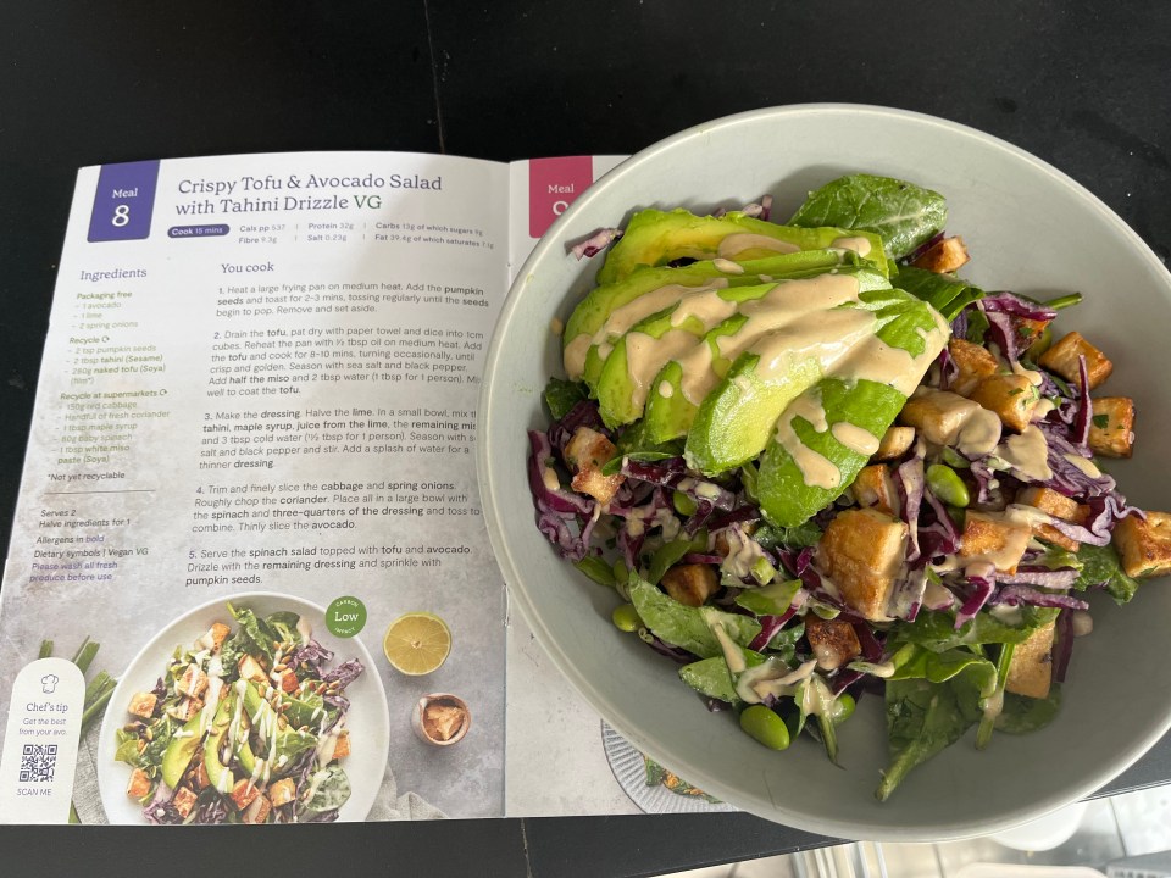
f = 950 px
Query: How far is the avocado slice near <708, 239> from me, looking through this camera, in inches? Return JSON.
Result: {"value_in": 11.4}
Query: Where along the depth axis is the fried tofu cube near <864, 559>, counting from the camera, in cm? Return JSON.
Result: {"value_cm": 27.0}
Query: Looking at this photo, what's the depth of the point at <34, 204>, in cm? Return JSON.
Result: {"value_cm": 37.1}
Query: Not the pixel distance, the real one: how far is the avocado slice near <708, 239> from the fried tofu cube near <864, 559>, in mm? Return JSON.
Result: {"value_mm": 105}
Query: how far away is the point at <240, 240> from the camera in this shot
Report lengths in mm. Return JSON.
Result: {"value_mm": 359}
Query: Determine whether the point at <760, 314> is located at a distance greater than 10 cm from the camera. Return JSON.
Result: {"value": true}
